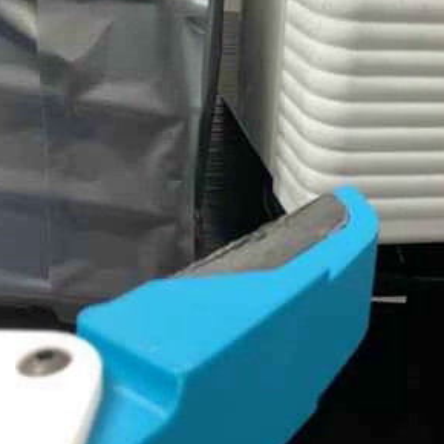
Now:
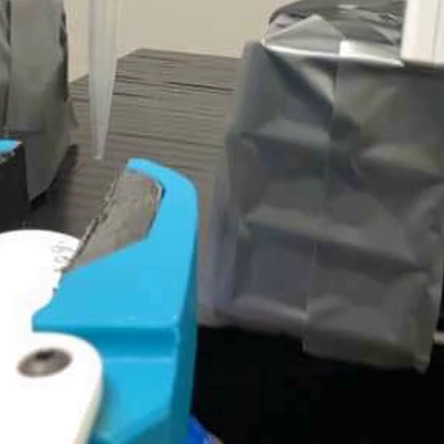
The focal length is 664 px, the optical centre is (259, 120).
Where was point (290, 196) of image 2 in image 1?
[7, 152]
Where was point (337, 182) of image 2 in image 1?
[60, 132]
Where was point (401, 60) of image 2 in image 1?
out of view
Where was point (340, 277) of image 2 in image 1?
[81, 239]
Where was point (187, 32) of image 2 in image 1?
out of view
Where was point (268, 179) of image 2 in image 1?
out of view
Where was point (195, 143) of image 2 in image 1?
out of view
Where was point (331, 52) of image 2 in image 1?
out of view
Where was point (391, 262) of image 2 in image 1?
[134, 216]
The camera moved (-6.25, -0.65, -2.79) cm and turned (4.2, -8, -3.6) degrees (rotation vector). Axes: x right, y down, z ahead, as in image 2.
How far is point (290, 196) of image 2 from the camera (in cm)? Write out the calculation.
Match in image 1: (7, 152)
Lens distortion: small
Corrected for the turn = (7, 152) rotated by (-4.2, 8, 3.6) degrees = (104, 186)
Parallax in x = 104 - 290 = -186 px
Pixels from centre = 104 - 259 = -155 px
Depth = (focal length × move right - pixels from centre × move ahead) / parallax = (664 × (-6.25) - (-155) × (-2.79)) / (-186) = (-4150 - 432.45) / (-186) = -4582.45 / (-186) = 24.6 cm
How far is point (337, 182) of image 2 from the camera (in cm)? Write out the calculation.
Match in image 1: (60, 132)
Lens distortion: small
Corrected for the turn = (60, 132) rotated by (-4.2, 8, 3.6) degrees = (155, 170)
Parallax in x = 155 - 337 = -182 px
Pixels from centre = 155 - 259 = -104 px
Depth = (focal length × move right - pixels from centre × move ahead) / parallax = (664 × (-6.25) - (-104) × (-2.79)) / (-182) = (-4150 - 290.16) / (-182) = -4440.16 / (-182) = 24.4 cm
